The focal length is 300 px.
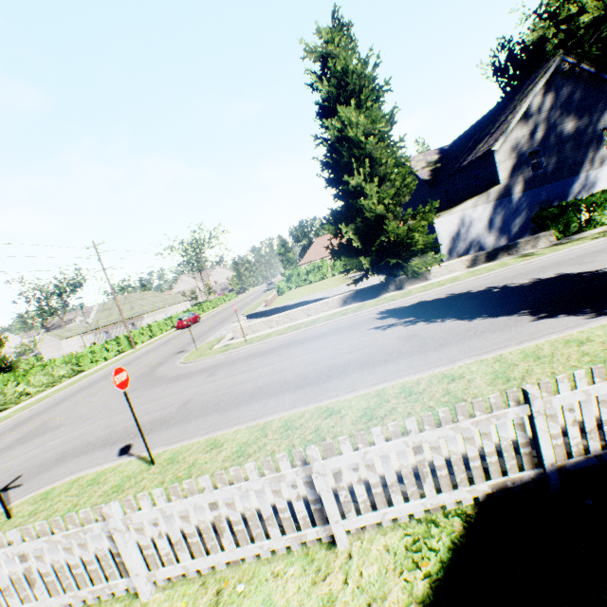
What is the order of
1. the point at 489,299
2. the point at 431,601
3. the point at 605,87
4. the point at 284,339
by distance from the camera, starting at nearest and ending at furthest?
the point at 431,601 < the point at 489,299 < the point at 284,339 < the point at 605,87

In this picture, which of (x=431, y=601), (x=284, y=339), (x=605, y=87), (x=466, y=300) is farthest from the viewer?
(x=605, y=87)

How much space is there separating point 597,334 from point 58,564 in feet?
32.4

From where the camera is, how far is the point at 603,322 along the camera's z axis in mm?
6734

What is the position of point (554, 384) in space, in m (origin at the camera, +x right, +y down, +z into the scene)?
(4.27, 1.38, 5.17)

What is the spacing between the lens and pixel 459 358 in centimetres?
748

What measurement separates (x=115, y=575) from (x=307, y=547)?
7.95ft

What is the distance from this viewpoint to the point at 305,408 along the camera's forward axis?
7.12 meters

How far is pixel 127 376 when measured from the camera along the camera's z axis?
6.66 m

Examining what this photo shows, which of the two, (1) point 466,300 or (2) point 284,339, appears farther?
(2) point 284,339

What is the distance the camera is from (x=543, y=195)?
2109 cm

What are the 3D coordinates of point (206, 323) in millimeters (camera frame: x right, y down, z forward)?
(-11711, 2457, 36562)

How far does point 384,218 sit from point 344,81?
7751 millimetres

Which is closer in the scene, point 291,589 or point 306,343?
point 291,589

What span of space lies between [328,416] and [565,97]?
27185 millimetres

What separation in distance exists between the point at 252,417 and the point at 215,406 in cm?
208

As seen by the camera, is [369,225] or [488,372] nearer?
[488,372]

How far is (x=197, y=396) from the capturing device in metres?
10.7

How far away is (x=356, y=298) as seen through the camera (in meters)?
18.7

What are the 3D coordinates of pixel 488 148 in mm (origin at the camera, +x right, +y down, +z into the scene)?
(12734, -10650, 20844)

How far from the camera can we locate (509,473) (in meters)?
3.51

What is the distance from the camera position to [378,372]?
26.6ft

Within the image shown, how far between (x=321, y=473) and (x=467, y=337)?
6.83 m
